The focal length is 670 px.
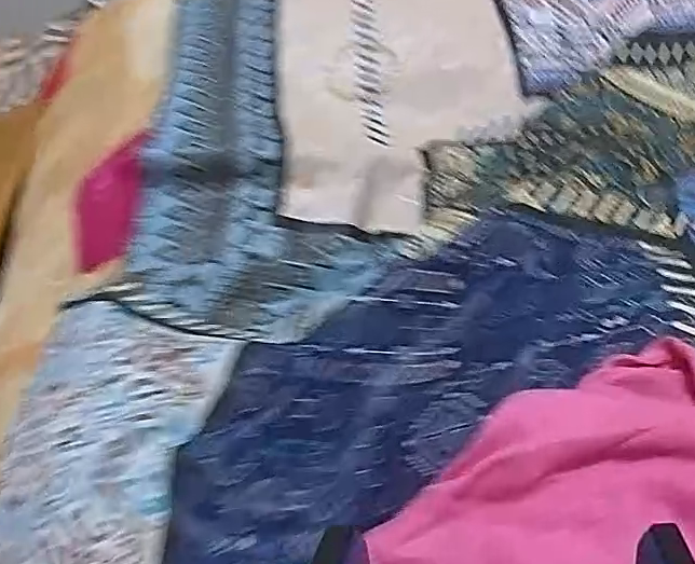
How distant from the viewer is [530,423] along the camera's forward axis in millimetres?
169

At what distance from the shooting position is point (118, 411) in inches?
10.26

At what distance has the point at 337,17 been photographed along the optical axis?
0.481 metres

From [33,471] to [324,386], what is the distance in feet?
0.415

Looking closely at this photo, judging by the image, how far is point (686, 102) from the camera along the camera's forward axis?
0.373 m

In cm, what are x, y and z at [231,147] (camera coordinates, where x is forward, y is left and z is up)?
(39.0, 7.1, 8.1)

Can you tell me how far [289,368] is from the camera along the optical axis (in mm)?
265

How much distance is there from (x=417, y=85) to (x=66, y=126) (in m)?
0.267

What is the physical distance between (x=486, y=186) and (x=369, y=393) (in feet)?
0.497

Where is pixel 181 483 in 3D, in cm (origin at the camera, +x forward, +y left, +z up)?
(23.7, 6.5, -7.3)

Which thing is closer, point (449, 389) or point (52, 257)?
point (449, 389)

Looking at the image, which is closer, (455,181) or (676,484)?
(676,484)

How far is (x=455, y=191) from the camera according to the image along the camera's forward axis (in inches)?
15.21

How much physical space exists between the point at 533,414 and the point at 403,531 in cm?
4.7

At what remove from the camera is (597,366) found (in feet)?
0.702

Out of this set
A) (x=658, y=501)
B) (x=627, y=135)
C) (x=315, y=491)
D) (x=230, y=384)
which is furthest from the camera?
(x=627, y=135)

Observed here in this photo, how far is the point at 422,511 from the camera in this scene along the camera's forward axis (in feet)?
0.549
